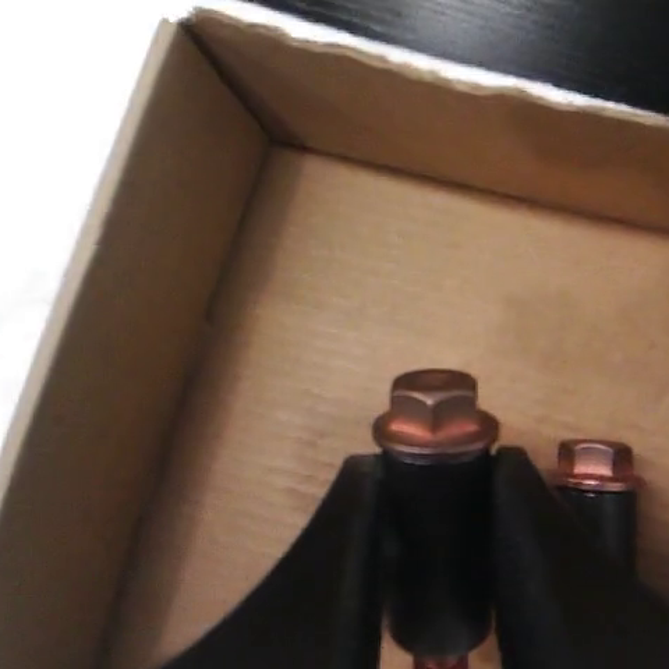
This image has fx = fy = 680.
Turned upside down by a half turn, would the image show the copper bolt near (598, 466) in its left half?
yes
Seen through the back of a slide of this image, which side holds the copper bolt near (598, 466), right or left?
left
